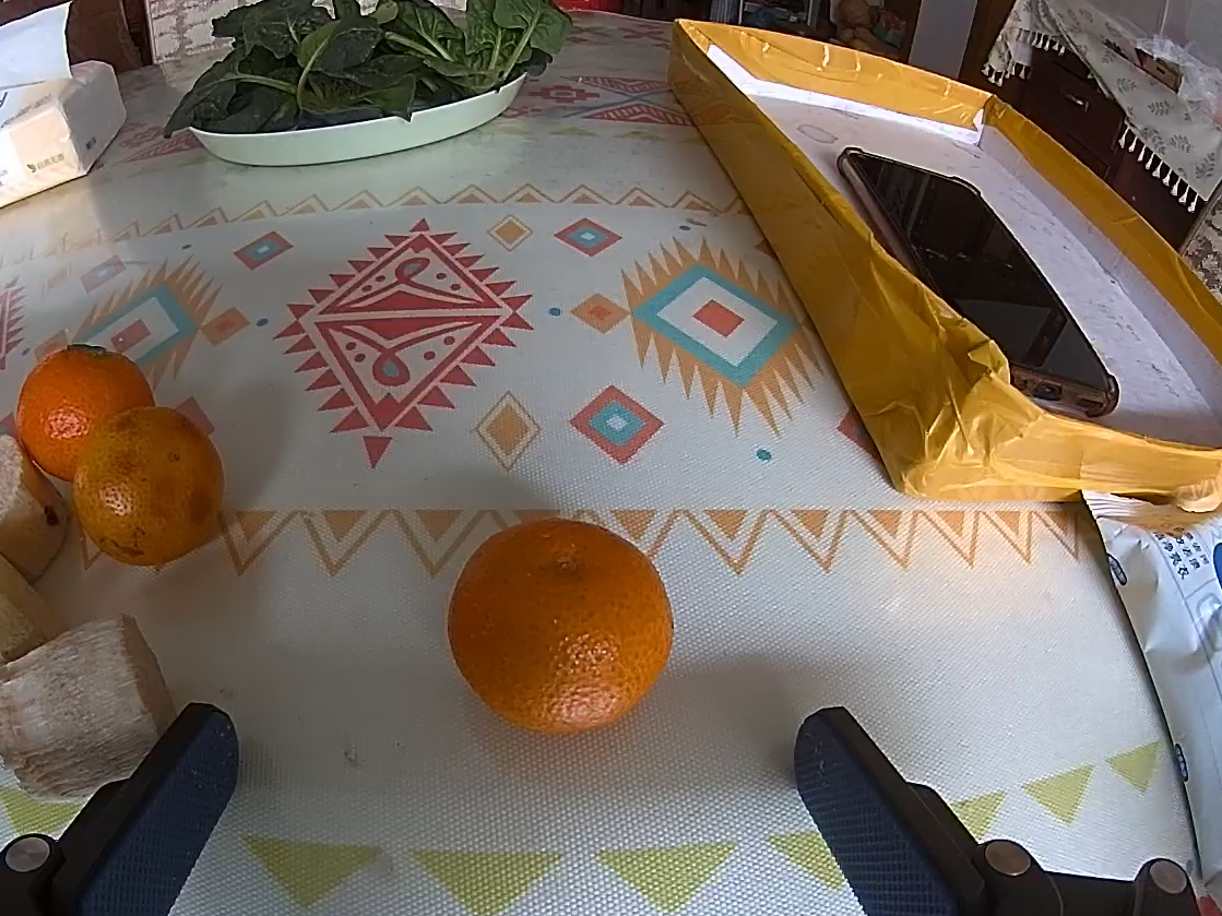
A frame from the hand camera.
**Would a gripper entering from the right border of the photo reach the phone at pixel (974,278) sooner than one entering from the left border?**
yes

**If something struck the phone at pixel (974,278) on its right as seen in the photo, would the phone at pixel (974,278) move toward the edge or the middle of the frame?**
the middle

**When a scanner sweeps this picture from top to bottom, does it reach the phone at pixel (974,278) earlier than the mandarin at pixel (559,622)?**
yes

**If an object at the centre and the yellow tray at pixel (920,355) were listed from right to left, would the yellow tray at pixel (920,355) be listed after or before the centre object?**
before

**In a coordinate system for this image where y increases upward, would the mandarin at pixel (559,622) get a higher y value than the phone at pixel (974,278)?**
no

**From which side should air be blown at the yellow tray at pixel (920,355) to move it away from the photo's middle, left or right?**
left

